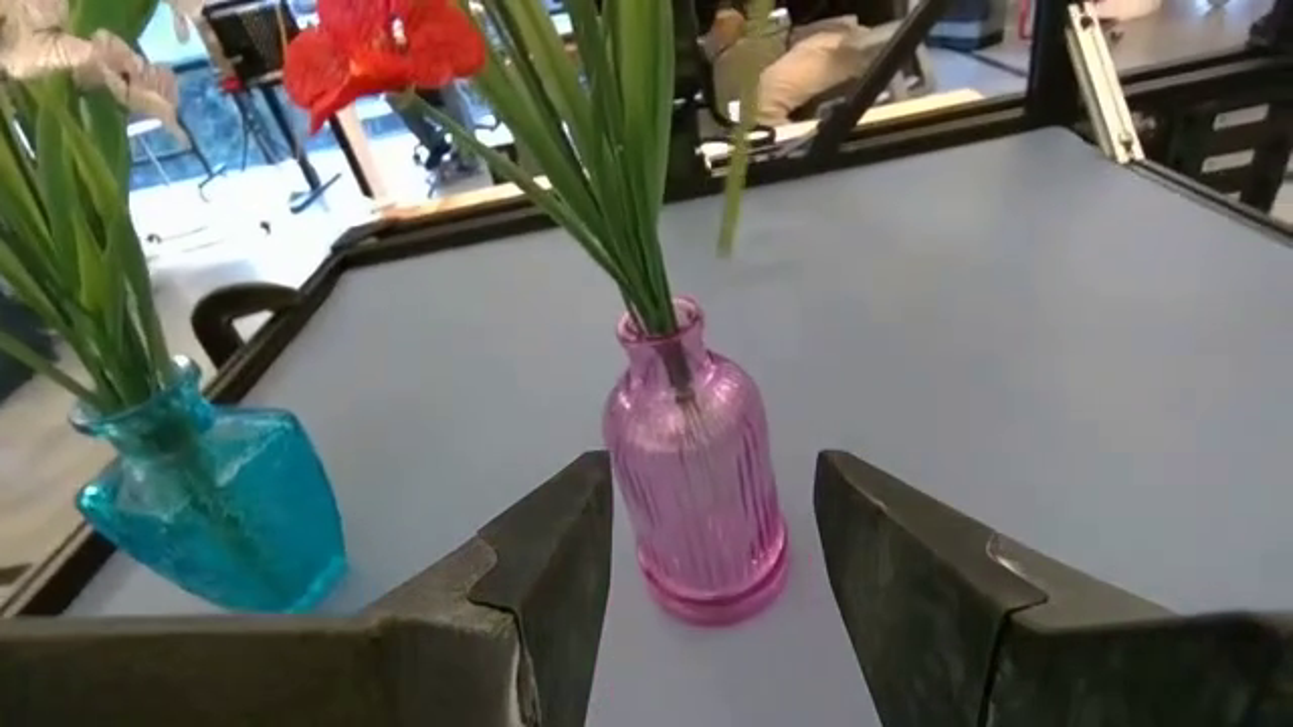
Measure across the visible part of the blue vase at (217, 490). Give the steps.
Real span ≈ 12.8 cm
Endpoints: (82, 421), (346, 557)
Span in the image = √((346 - 82)² + (557 - 421)²) = 297 px
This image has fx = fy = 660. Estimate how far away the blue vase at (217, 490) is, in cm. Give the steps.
Distance = focal length × real span / span in the image = 660 × 12.8 / 297 = 28.4 cm
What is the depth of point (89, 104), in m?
0.200
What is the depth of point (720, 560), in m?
0.252
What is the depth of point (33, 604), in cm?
34.1
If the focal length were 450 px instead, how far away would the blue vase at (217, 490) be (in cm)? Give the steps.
Distance = focal length × real span / span in the image = 450 × 12.8 / 297 = 19.4 cm
